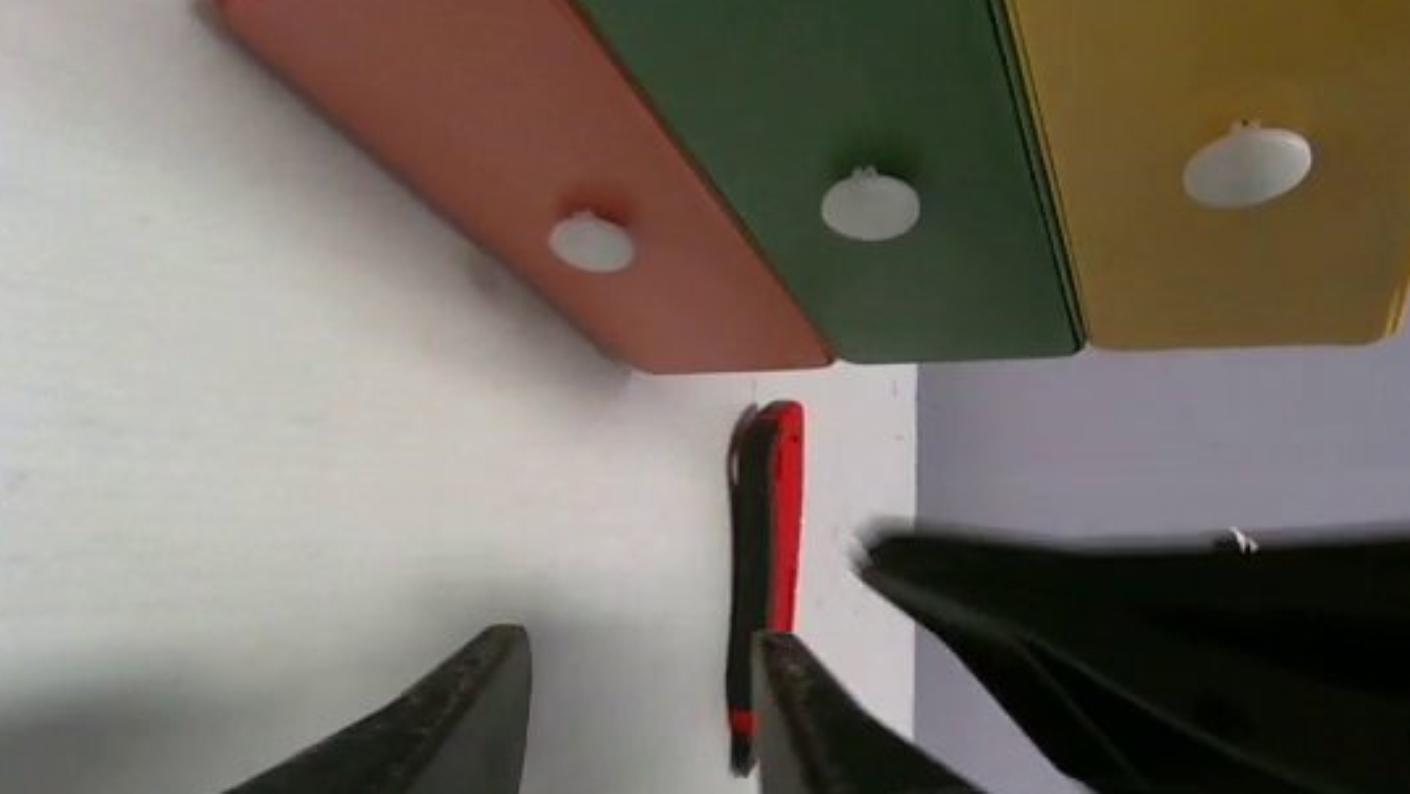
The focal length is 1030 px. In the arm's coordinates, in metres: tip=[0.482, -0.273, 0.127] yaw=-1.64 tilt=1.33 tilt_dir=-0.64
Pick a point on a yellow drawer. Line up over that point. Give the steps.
Yellow drawer: pixel (1332, 22)
Going straight down, the gripper lands at: (136, 640)
Error right in the image ≈ 0.056 m
Error up in the image ≈ 0.102 m
Image right, in the arm's axes = (cos(yaw), sin(yaw)) = (cos(-1.64), sin(-1.64)) = (-0.069, -0.998)
Image up, in the arm's axes = (-sin(yaw), cos(yaw)) = (0.998, -0.069)
Move = error right × image right + error up × image up = 0.056 × (-0.069, -0.998) + 0.102 × (0.998, -0.069) = (0.098, -0.063) m
New position = tip + move = (0.482, -0.273) + (0.098, -0.063) = (0.580, -0.336) m
Length of the move = √(0.098² + (-0.063)²) = 0.117 m
Lined up before moving (within 0.02 m)? 0.117 ≥ 0.02, so no
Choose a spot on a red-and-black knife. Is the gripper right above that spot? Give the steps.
Red-and-black knife: pixel (766, 446)
Going straight down, the gripper lands at: (136, 640)
Error right in the image ≈ 0.264 m
Error up in the image ≈ 0.074 m
Image right, in the arm's axes = (cos(yaw), sin(yaw)) = (cos(-1.64), sin(-1.64)) = (-0.069, -0.998)
Image up, in the arm's axes = (-sin(yaw), cos(yaw)) = (0.998, -0.069)
Move = error right × image right + error up × image up = 0.264 × (-0.069, -0.998) + 0.074 × (0.998, -0.069) = (0.056, -0.269) m
New position = tip + move = (0.482, -0.273) + (0.056, -0.269) = (0.538, -0.542) m
Length of the move = √(0.056² + (-0.269)²) = 0.275 m
Lined up (within 0.02 m)? 0.275 ≥ 0.02, so no
